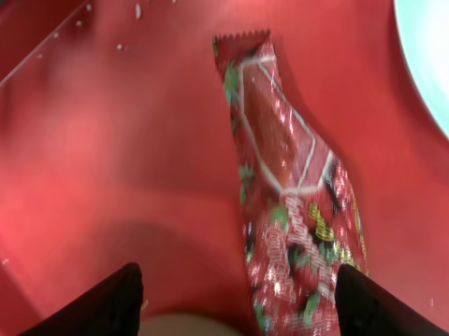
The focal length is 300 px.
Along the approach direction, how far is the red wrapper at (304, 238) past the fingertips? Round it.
For the fingertips to be even with the red wrapper at (304, 238), the arm must advance 4 cm.
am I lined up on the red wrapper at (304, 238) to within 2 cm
no
